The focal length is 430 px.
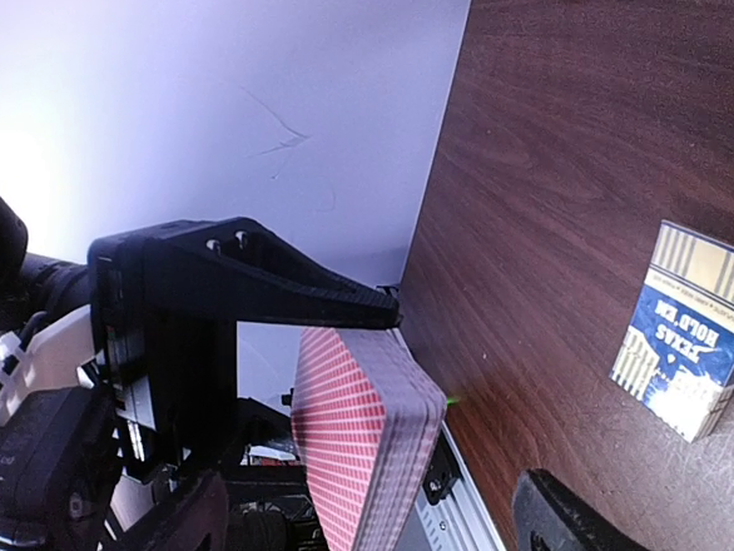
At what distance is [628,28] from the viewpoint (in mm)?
202

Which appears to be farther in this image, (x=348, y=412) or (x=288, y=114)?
(x=288, y=114)

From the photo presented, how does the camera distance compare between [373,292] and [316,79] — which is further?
[316,79]

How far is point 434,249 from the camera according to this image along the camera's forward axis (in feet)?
1.531

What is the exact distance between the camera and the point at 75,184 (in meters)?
0.447

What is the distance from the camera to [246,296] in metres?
0.123

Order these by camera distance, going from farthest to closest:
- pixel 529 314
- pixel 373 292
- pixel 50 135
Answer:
pixel 50 135
pixel 529 314
pixel 373 292

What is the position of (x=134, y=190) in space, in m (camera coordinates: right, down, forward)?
(-0.292, -0.106, 0.473)

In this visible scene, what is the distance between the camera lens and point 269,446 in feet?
0.594

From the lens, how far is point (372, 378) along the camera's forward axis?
0.100 meters

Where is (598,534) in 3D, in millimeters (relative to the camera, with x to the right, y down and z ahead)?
(42, 47, 60)

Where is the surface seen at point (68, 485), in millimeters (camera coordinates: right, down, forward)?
(-67, 47, 71)

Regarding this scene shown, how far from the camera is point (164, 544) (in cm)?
6.1

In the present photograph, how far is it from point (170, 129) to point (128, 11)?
0.153m

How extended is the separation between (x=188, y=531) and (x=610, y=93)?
0.299m

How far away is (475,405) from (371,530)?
0.294 meters

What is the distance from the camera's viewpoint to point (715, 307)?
145mm

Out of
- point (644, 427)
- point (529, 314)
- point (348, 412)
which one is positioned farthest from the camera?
point (529, 314)

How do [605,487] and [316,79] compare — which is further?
[316,79]

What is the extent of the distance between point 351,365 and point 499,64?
1.124 ft

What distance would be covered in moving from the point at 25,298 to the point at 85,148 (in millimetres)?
385

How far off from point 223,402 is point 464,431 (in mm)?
274

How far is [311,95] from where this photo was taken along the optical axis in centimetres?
46.1
